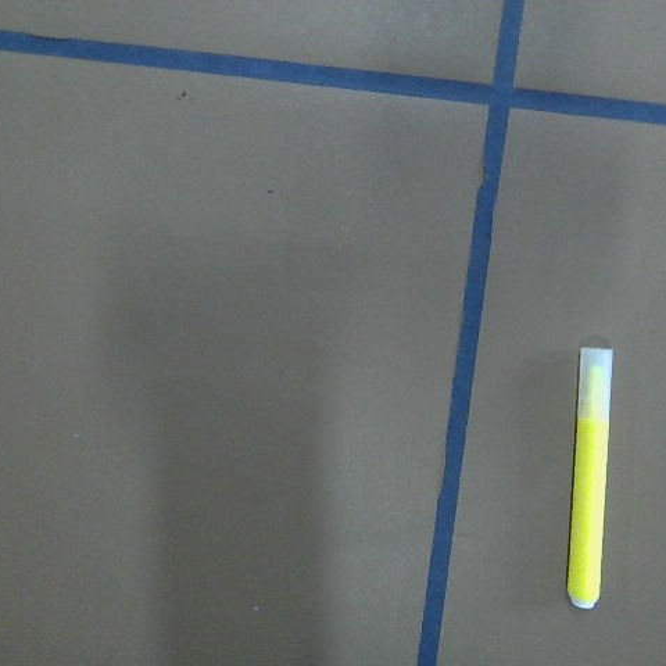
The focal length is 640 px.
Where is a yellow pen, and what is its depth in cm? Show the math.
Pixel: (590, 475)
Endpoints: (582, 608), (597, 349)
Span in the image = √((597 − 582)² + (608 − 349)²) = 259 px
Actual span ≈ 13.6 cm
Distance from the camera = focal length × actual span ÷ span in the image = 640 × 13.6 ÷ 259 = 33.6 cm
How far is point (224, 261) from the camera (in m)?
0.330
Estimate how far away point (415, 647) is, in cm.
34.1
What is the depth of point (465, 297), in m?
0.328
